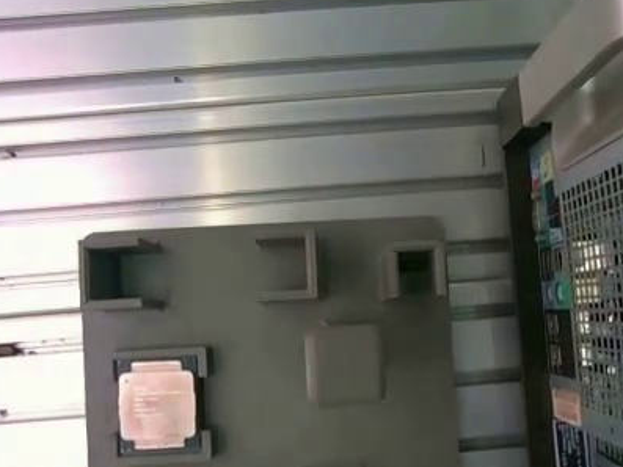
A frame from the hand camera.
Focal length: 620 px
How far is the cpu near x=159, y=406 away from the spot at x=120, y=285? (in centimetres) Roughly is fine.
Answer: 7
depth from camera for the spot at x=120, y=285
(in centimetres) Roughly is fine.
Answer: 37
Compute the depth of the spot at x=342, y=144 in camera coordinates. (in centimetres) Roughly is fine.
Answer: 39
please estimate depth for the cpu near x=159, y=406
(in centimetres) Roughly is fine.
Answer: 35
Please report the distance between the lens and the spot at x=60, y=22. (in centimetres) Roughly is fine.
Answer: 40
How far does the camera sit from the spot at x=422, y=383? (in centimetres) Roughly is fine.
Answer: 36
